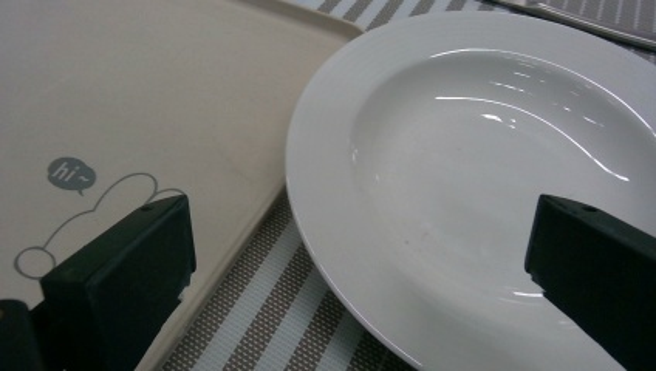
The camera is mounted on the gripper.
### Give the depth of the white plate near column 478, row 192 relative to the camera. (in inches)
I'd estimate 6.8 inches.

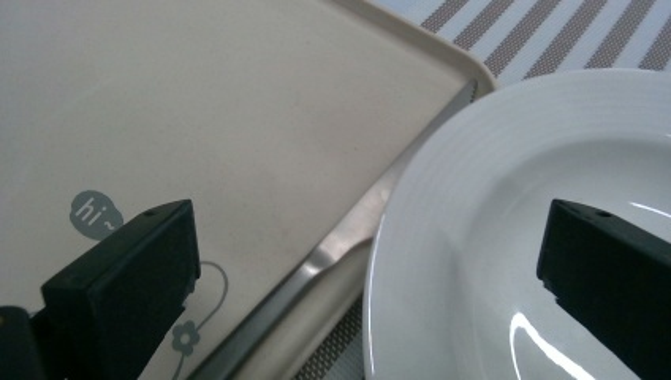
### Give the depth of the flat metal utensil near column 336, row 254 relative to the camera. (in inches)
I'd estimate 5.8 inches.

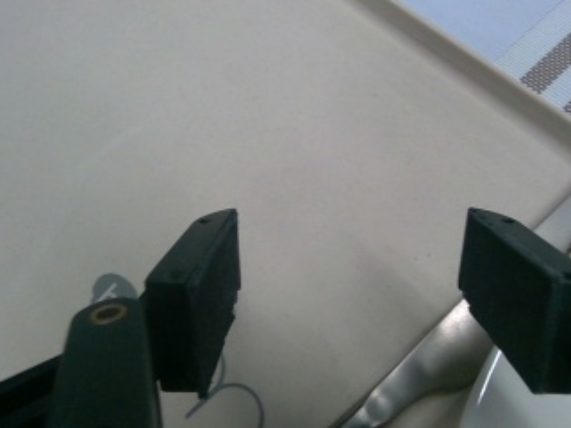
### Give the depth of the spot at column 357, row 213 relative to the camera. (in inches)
I'd estimate 6.2 inches.

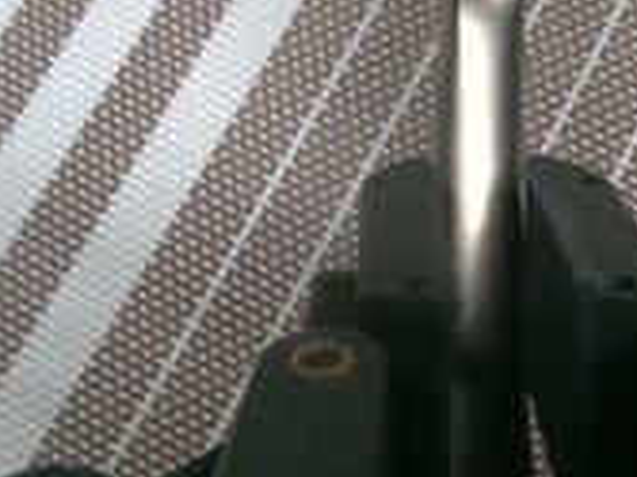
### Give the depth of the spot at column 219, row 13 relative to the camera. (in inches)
I'd estimate 5.8 inches.

